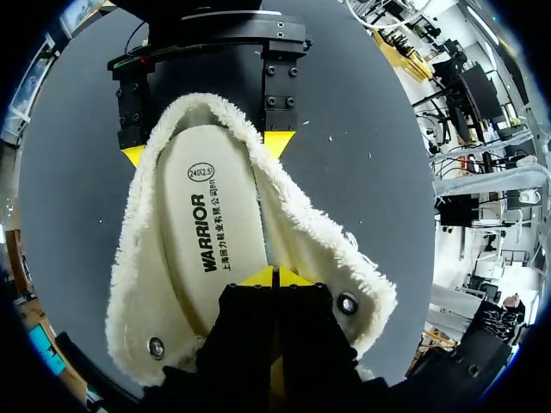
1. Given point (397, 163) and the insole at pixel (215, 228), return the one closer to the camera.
insole at pixel (215, 228)
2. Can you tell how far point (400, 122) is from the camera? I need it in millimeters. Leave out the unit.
189
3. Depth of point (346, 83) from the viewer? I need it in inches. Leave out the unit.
6.6
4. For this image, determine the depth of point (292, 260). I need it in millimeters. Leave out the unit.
102
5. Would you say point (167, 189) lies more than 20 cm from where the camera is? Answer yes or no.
no
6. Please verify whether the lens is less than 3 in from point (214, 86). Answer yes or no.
no
